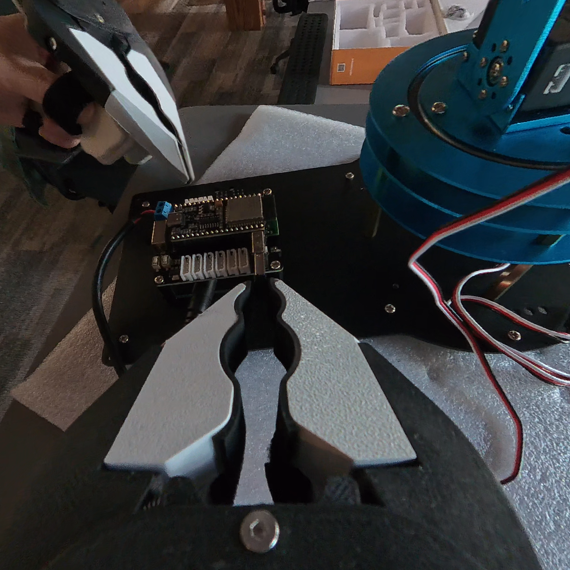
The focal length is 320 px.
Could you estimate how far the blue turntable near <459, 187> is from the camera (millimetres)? roughly 115 mm
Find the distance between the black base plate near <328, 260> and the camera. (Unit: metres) roughly 0.186 m
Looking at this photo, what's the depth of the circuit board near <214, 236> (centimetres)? roughly 16.3 cm
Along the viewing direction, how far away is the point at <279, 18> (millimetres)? roughly 2991 mm
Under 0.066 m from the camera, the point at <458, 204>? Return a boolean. false
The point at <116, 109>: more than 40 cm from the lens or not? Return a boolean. false
